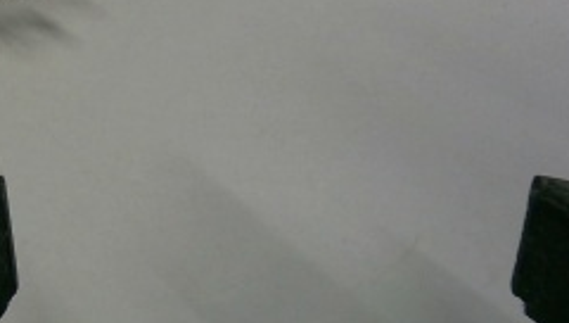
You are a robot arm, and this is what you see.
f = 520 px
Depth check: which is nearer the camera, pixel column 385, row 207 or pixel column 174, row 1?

pixel column 385, row 207

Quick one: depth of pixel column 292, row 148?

approximately 5.9 in

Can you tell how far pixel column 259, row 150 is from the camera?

approximately 5.9 in

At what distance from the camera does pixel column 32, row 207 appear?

approximately 5.7 in

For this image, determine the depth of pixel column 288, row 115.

approximately 6.1 in

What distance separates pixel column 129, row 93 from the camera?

approximately 6.5 in

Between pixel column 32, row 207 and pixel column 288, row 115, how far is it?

approximately 3.2 in

